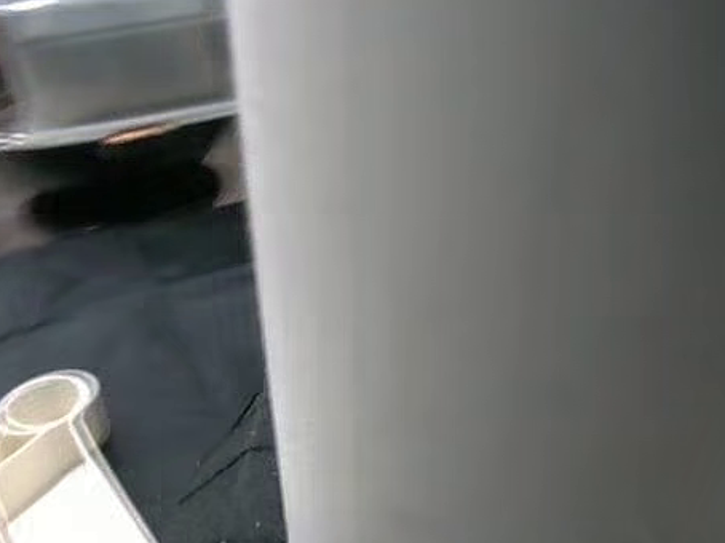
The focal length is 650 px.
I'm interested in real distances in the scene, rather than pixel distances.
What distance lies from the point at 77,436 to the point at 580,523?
1.048ft

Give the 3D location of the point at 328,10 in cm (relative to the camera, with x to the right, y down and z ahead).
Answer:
(-0.2, -1.6, 4.0)

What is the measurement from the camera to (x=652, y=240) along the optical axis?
43mm

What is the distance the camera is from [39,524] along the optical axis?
0.29 metres

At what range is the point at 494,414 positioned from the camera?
0.163ft

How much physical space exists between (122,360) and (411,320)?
1.294 feet

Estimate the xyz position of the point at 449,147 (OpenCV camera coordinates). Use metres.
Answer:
(0.006, -0.008, 0.042)

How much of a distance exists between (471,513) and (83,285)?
495 mm

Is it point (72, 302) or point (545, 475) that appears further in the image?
point (72, 302)

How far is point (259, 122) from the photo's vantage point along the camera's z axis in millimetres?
45

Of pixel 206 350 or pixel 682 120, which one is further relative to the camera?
pixel 206 350

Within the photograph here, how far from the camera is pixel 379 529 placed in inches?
2.21

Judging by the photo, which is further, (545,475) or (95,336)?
(95,336)

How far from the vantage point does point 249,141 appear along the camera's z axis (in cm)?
4.7

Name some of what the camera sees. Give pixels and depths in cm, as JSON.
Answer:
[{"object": "tube", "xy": [542, 275], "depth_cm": 4.4}]

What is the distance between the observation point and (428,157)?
42mm

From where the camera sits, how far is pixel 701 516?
0.176ft
